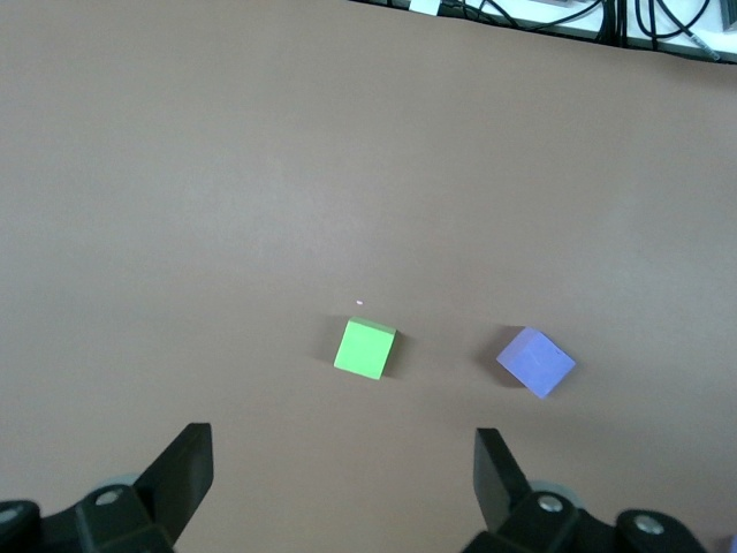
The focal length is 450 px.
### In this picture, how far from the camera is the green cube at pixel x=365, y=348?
roughly 55.2 cm

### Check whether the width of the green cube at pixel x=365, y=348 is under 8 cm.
yes

